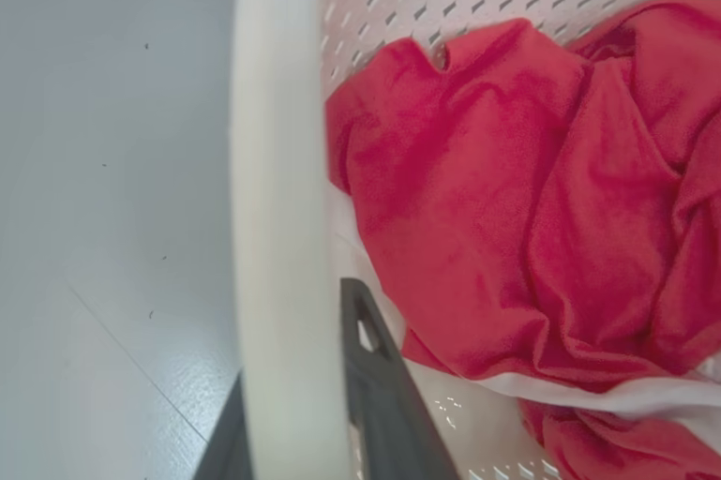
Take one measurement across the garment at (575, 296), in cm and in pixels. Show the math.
Actual span ≈ 18.2 cm
Endpoints: (546, 452), (631, 8)
Span in the image = sqrt((631 - 546)^2 + (452 - 8)^2) = 452 px
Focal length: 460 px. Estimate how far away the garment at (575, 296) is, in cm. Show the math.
Depth = focal length * actual span / span in the image = 460 * 18.2 / 452 = 18.5 cm
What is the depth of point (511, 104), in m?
0.193
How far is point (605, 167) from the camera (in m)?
0.175
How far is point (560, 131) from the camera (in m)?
0.190
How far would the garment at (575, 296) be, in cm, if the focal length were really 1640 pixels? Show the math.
Depth = focal length * actual span / span in the image = 1640 * 18.2 / 452 = 66.0 cm
